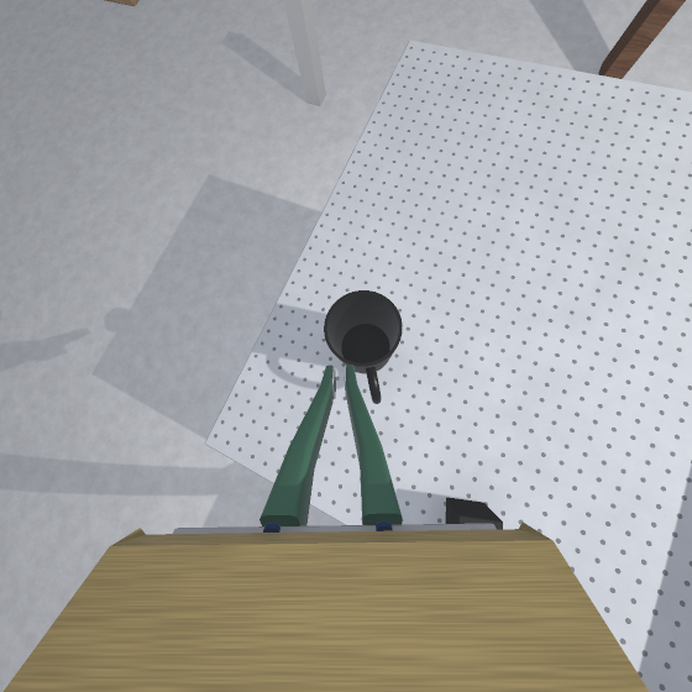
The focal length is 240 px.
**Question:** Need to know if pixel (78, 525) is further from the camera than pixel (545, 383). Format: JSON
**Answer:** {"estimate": true}

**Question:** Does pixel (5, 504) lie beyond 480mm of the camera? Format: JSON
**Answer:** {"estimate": true}

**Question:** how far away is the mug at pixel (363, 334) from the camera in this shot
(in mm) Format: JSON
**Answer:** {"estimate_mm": 324}

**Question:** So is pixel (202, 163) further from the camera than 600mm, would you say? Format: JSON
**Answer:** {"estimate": true}

